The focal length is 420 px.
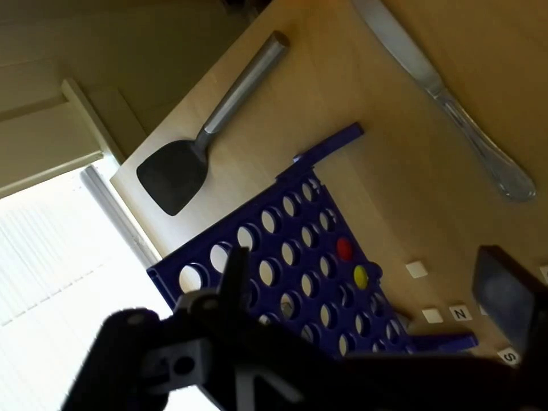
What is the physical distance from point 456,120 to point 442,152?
0.036 metres

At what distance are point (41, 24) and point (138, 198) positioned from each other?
17.21 inches

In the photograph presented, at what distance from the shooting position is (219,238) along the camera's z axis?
33.6 cm

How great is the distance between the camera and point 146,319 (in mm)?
108

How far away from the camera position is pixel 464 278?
1.405ft

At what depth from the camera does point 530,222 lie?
0.363 meters

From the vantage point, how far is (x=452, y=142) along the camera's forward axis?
14.72 inches

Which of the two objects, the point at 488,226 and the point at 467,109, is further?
the point at 488,226

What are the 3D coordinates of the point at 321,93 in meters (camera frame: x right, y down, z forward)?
(0.049, -0.117, 0.438)

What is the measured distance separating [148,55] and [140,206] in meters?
0.435

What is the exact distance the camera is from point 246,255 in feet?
0.474

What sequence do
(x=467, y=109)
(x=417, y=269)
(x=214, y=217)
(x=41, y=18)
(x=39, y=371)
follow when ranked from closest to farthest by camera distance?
(x=467, y=109) → (x=417, y=269) → (x=214, y=217) → (x=39, y=371) → (x=41, y=18)

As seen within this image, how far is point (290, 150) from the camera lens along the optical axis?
1.648 ft

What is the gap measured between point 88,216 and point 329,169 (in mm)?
576

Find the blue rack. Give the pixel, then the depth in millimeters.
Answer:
(290, 279), 370 millimeters

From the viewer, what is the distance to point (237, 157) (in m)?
0.567

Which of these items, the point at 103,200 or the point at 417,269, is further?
the point at 103,200

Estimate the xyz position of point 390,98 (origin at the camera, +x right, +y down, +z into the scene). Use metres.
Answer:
(0.110, -0.101, 0.393)
